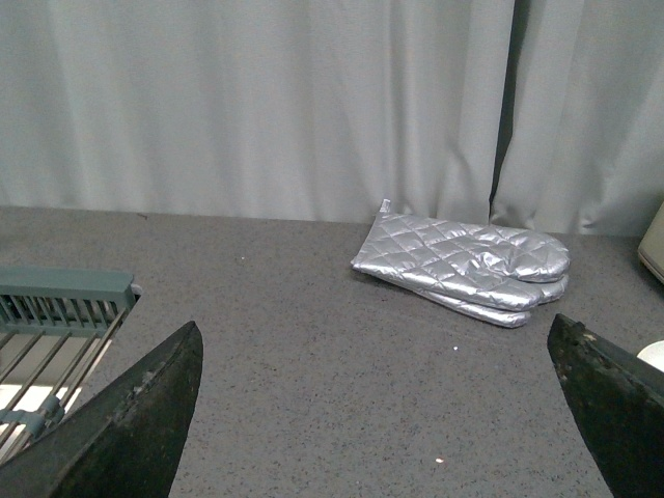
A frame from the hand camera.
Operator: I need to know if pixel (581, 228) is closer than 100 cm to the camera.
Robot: Yep.
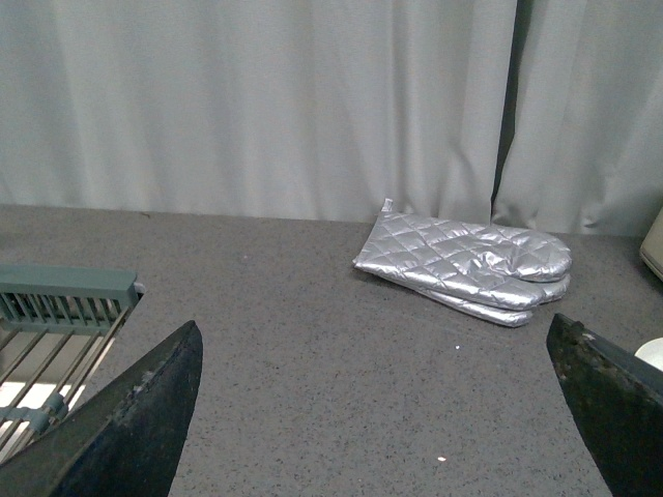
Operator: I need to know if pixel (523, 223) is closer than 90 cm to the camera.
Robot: Yep.
